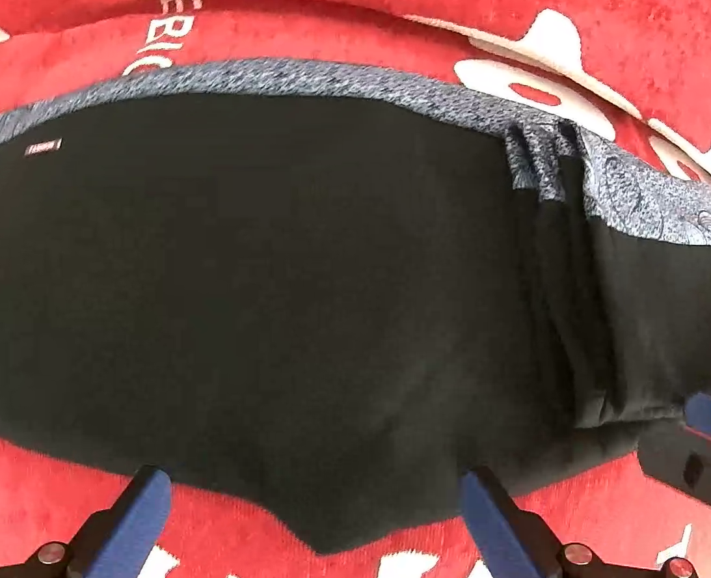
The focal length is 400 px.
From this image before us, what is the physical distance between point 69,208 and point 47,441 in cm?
13.1

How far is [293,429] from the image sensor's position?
0.163 metres

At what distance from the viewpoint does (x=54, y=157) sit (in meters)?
0.199

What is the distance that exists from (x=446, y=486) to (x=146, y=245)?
186 millimetres

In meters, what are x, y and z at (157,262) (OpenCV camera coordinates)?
(-0.096, -0.016, 0.180)

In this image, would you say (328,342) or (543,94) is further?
(543,94)

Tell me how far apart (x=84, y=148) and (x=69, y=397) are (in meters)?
0.154

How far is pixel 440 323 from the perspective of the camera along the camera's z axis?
18.3cm

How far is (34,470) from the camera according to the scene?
0.490ft

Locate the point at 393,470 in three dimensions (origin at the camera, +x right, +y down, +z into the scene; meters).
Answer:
(0.018, 0.077, 0.161)

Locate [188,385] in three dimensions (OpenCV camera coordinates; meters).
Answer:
(-0.075, 0.042, 0.166)

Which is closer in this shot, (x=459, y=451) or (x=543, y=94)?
(x=459, y=451)

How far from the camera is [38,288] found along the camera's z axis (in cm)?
17.0

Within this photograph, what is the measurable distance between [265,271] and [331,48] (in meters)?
0.199

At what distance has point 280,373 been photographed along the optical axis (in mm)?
170

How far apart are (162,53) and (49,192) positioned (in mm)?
145

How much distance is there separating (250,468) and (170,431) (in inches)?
1.61

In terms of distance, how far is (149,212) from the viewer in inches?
7.40

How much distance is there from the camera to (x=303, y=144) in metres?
0.207

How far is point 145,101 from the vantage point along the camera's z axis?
0.708 ft
